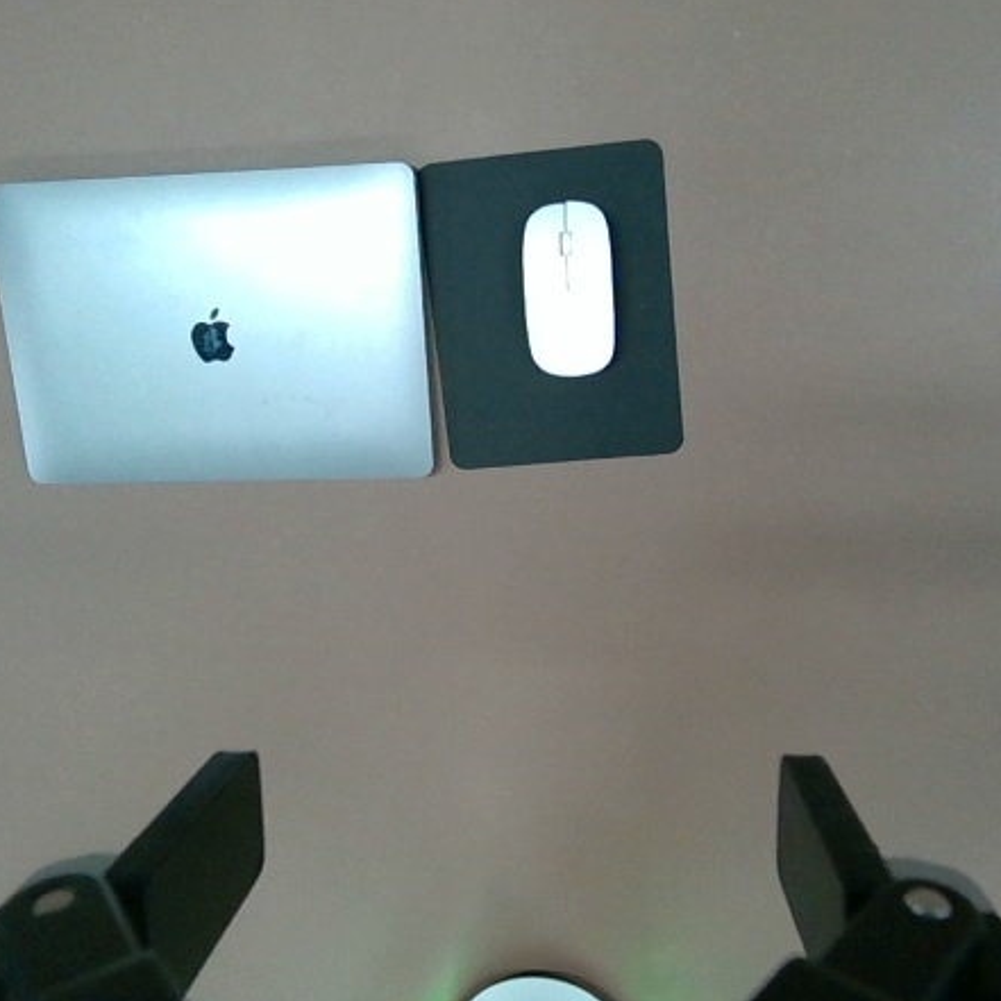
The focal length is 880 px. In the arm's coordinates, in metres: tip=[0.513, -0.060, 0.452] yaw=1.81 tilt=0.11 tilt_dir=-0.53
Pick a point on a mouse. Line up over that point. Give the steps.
Mouse: at (570, 312)
Where the gripper would land: (608, 450)
Error right in the picture ~ -0.023 m
Error up in the picture ~ 0.095 m
Picture right, in the arm's axes = (cos(yaw), sin(yaw)) = (cos(1.81), sin(1.81)) = (-0.237, 0.972)
Picture up, in the arm's axes = (-sin(yaw), cos(yaw)) = (-0.972, -0.237)
Move = error right * picture right + error up * picture up = -0.023 * (-0.237, 0.972) + 0.095 * (-0.972, -0.237) = (-0.087, -0.045) m
Goal = tip + move = (0.513, -0.060) + (-0.087, -0.045) = (0.426, -0.105) m
Length of the move = sqrt((-0.087)**2 + (-0.045)**2) = 0.098 m
Lined up before moving (within 0.02 m)? 0.098 >= 0.02, so no
